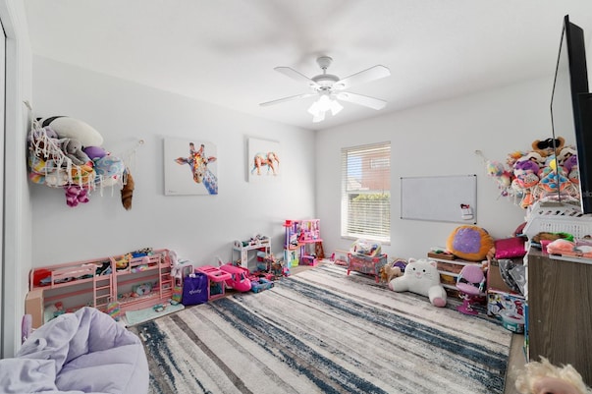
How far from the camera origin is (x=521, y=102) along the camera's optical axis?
2.75 metres

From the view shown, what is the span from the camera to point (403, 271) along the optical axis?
3.36 meters

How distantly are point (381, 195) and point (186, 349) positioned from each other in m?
3.17

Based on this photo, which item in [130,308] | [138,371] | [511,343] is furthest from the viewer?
[130,308]

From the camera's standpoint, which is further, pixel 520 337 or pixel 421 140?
pixel 421 140

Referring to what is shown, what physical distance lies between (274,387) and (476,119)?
11.1 feet

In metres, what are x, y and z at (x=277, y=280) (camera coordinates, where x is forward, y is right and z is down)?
(3.52, -0.25, 1.11)

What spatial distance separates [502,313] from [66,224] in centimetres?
394

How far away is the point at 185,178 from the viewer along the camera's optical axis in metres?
3.11

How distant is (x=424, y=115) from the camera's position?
345 centimetres

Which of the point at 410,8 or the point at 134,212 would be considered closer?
the point at 410,8

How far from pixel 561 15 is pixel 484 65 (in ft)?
2.23

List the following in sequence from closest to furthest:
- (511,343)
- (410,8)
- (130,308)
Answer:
(410,8) < (511,343) < (130,308)

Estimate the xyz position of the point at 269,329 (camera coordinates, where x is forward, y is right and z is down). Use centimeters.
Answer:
(226, -23, 113)

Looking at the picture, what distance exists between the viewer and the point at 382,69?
1.83 m

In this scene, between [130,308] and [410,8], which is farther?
[130,308]

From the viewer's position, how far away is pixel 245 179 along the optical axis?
3.75 metres

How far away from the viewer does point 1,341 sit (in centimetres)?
120

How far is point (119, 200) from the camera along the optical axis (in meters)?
2.65

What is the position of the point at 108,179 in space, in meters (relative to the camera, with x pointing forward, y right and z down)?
(2.28, -1.63, -0.16)

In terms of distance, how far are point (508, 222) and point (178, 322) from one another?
354cm

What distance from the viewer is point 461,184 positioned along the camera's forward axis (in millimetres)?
3174

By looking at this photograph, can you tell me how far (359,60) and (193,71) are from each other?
1.54m
